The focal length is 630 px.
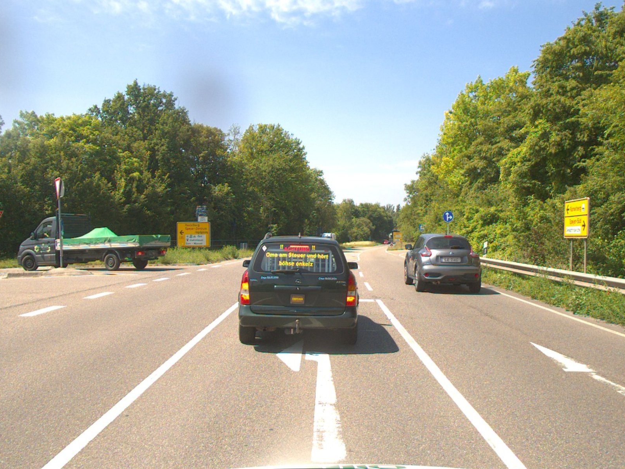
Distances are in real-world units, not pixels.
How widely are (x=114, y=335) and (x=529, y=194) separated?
23.1 meters

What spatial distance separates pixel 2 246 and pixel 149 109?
2285 cm

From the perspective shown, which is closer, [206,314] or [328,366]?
[328,366]

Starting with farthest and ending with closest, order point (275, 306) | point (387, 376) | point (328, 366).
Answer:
point (275, 306)
point (328, 366)
point (387, 376)

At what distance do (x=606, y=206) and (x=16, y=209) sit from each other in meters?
38.6

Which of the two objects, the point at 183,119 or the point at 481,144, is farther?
the point at 183,119

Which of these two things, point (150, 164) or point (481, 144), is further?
point (150, 164)

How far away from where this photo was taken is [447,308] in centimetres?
1343

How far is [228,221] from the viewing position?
66.1 meters

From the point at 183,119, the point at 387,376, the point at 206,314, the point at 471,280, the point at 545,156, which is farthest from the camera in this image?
the point at 183,119

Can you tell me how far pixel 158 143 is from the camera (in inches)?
2264

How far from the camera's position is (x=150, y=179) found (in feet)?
195

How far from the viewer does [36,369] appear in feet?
22.7

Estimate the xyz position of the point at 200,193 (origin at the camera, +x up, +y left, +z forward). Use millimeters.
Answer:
(3975, 11524, 64920)

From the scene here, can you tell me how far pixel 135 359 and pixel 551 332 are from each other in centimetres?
658

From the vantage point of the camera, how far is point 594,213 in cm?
1929

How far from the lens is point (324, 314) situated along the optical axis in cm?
804

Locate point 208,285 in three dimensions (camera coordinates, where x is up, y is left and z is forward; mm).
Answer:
(-1404, 3033, 18457)

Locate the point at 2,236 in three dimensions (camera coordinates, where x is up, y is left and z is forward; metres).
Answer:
(-0.14, 21.39, 43.85)

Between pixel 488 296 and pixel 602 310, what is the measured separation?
4493mm

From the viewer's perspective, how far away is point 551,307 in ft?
45.8

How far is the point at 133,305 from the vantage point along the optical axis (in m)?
13.0

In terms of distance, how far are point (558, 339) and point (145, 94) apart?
186 ft
